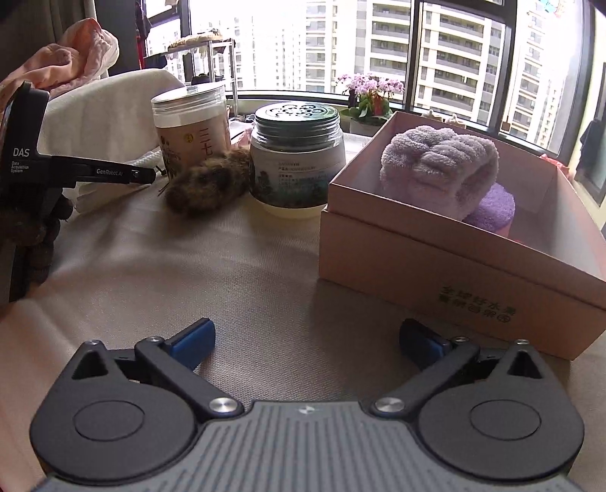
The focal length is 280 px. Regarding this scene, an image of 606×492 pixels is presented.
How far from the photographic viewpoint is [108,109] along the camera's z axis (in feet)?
0.902

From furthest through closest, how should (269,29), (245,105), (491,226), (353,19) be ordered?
(245,105), (269,29), (353,19), (491,226)

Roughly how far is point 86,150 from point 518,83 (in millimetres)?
2364

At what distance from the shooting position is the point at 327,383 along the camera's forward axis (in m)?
0.134

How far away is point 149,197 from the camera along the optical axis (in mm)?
268

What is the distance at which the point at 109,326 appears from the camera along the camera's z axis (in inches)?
5.96

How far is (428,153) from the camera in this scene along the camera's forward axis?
145 millimetres

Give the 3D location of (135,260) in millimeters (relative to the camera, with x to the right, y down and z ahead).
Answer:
(-138, 4, 198)

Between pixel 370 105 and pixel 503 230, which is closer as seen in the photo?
pixel 503 230

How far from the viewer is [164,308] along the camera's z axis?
16.6cm

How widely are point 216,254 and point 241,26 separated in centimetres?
254.2

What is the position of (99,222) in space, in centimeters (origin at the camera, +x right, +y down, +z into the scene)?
(-22.0, -3.5, 23.8)

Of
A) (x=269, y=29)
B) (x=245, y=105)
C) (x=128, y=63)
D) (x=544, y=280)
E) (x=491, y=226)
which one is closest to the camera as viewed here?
(x=544, y=280)

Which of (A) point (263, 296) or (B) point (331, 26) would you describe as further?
(B) point (331, 26)

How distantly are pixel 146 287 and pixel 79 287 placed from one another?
70 mm

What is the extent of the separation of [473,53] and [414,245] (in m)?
2.172

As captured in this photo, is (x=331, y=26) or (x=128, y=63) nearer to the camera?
(x=128, y=63)

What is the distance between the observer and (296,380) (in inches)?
5.34

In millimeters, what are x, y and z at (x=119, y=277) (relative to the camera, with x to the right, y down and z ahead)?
(-145, 17, 184)

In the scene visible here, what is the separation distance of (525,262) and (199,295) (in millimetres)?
193

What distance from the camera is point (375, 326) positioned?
6.32 inches

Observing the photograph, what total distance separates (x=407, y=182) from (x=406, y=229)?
0.122ft

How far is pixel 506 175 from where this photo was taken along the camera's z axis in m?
0.248
